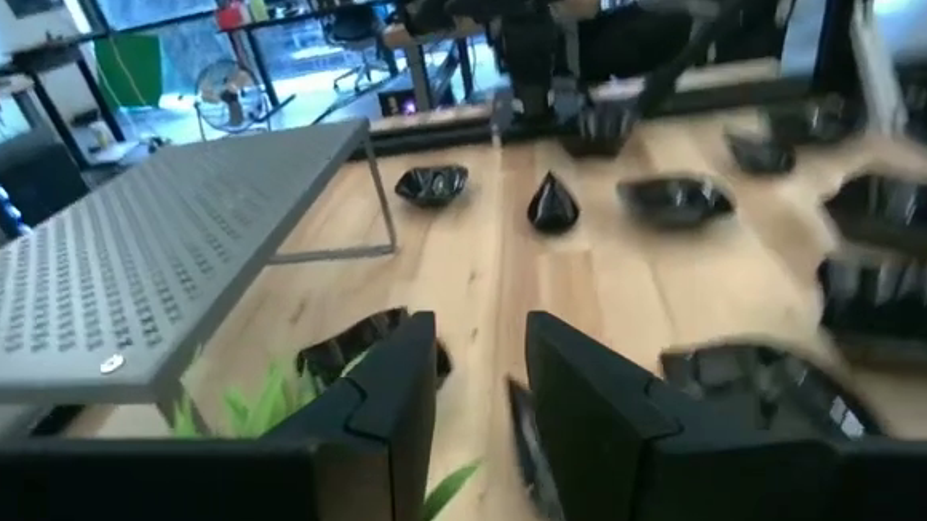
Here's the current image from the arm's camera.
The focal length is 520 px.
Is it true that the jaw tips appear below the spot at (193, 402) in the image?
no
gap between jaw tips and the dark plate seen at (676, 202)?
40.8 centimetres
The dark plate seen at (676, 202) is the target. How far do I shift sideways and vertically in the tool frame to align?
right 20.2 centimetres, down 6.3 centimetres
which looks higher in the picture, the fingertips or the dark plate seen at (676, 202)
the dark plate seen at (676, 202)
